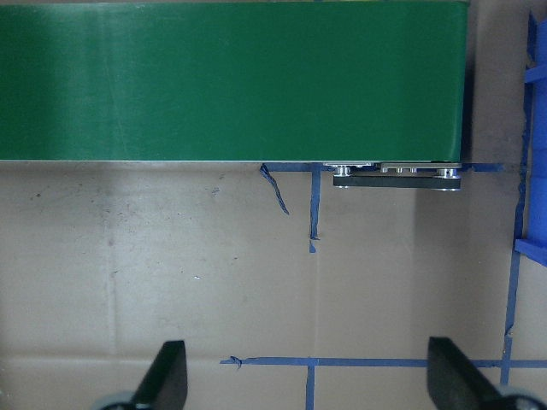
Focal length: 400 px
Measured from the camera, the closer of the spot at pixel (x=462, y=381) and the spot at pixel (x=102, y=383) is the spot at pixel (x=462, y=381).
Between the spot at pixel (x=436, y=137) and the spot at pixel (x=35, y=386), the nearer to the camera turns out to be the spot at pixel (x=436, y=137).
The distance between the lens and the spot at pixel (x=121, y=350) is 19.5 inches.
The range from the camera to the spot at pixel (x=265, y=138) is 15.3 inches.
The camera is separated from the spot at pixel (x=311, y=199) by 18.4 inches.
